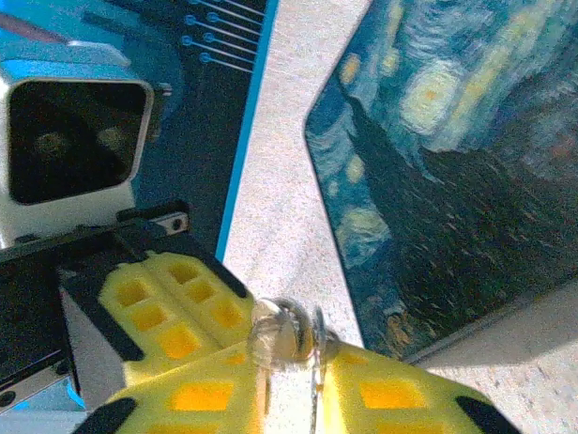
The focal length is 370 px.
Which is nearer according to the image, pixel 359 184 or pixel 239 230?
pixel 359 184

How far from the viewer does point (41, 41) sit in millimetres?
109

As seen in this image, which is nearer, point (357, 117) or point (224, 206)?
point (357, 117)

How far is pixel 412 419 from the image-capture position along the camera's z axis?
0.187 feet

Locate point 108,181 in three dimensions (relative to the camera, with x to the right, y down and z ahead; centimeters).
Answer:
(-6.5, -1.3, 13.1)

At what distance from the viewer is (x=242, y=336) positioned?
0.382 ft

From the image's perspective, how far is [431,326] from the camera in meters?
0.134

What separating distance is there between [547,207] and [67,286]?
14.4 centimetres

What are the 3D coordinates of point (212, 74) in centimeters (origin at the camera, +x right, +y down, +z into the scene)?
(-15.0, -27.8, 71.8)

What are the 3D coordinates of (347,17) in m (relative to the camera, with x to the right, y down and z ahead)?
(0.064, -0.219, 0.404)

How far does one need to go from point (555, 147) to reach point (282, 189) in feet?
1.318

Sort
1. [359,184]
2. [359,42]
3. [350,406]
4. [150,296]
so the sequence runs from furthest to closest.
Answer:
[359,42] → [359,184] → [150,296] → [350,406]

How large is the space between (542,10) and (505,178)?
53 mm

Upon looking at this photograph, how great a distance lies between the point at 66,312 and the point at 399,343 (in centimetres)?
12.1

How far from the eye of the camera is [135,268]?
0.411 feet

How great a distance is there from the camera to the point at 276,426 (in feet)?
1.354

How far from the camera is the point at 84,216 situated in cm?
15.1

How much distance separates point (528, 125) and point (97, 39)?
28.20 inches

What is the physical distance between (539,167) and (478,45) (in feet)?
0.183

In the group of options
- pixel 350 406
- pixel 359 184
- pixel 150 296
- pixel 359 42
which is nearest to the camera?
pixel 350 406

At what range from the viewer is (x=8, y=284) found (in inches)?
4.51

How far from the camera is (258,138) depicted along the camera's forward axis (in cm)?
62.3
